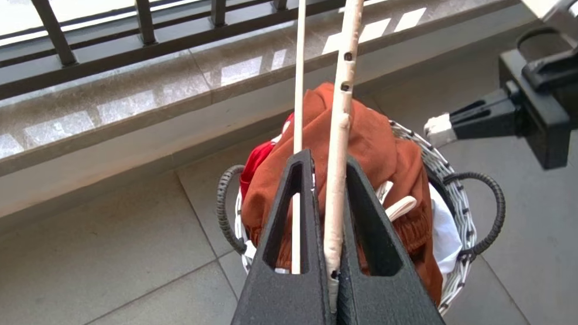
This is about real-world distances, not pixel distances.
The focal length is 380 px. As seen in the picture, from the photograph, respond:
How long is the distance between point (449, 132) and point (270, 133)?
72.5 centimetres

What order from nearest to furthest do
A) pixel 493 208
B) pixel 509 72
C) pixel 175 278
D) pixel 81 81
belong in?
1. pixel 509 72
2. pixel 81 81
3. pixel 175 278
4. pixel 493 208

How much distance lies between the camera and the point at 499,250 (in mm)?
1018

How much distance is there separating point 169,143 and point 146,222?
195 millimetres

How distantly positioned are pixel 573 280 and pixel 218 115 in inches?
41.36

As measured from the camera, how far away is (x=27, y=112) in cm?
62.1

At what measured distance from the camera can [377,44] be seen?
87.9 cm

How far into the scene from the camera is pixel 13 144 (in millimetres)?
599

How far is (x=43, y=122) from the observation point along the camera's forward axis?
24.50 inches

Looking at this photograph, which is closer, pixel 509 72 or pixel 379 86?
pixel 509 72

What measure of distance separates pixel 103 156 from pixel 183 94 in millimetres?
206

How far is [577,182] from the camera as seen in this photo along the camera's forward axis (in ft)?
3.848

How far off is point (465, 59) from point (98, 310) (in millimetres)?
1284

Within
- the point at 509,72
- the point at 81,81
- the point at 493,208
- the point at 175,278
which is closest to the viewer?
the point at 509,72

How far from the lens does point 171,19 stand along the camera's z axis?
0.665 meters

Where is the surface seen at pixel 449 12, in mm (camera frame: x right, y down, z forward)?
(391, -367, 941)

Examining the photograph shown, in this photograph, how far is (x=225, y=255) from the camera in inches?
34.17

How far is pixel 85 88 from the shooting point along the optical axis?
2.163 feet

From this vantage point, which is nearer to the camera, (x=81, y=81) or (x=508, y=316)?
(x=81, y=81)

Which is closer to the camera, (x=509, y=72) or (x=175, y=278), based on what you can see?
(x=509, y=72)

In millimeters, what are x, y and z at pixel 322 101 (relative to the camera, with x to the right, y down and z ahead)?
(45, -82, 513)

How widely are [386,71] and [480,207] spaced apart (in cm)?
46.5

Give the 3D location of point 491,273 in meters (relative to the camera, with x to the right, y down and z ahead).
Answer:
(0.530, 0.291, 0.985)
